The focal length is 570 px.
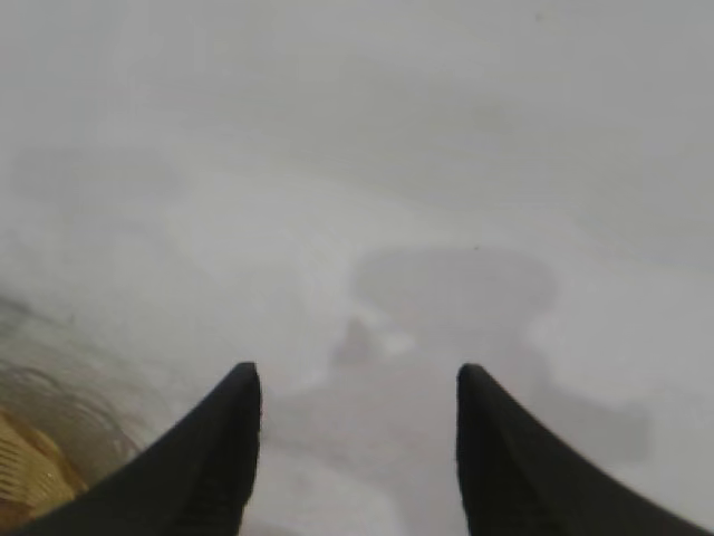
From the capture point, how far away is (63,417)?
27.9 cm

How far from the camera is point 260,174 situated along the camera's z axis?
11.93 inches

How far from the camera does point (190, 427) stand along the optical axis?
9.3 centimetres

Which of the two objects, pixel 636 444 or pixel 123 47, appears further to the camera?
pixel 123 47

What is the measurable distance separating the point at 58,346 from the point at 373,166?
0.186m

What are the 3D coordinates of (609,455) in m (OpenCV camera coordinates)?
(0.110, 0.088, 0.256)

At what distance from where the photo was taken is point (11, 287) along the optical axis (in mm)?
312

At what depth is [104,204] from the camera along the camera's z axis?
31.3 centimetres

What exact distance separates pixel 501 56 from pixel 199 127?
0.539 ft

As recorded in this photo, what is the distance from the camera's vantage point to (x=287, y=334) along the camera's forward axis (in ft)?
0.939

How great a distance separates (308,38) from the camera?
313mm

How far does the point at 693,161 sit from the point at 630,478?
0.487ft

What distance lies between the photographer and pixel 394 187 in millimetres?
291

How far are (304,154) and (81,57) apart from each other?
0.146 meters

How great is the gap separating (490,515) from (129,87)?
30.4cm

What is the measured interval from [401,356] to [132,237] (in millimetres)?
156

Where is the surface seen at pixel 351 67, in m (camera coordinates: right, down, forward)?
(-0.005, -0.100, 0.306)

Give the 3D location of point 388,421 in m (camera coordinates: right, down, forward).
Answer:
(0.013, 0.079, 0.272)

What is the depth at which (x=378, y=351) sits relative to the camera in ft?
0.913
